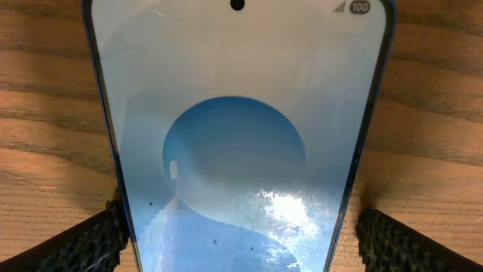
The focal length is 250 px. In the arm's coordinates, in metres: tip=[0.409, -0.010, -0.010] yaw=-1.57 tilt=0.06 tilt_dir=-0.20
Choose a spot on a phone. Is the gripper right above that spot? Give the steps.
Phone: pixel (238, 79)
Spot straight below the gripper: (240, 223)
Gap right in the picture ≈ -0.001 m
Gap up in the picture ≈ 0.057 m
Picture right, in the arm's axes = (cos(yaw), sin(yaw)) = (cos(-1.57), sin(-1.57)) = (0.001, -1.000)
Picture up, in the arm's axes = (-sin(yaw), cos(yaw)) = (1.000, 0.001)
Move = gap right × picture right + gap up × picture up = -0.001 × (0.001, -1.000) + 0.057 × (1.000, 0.001) = (0.057, 0.001) m
Goal = tip + move = (0.409, -0.010) + (0.057, 0.001) = (0.466, -0.009) m
Length of the move = √(0.057² + 0.001²) = 0.057 m
Lined up (within 0.02 m)? 0.057 ≥ 0.02, so no
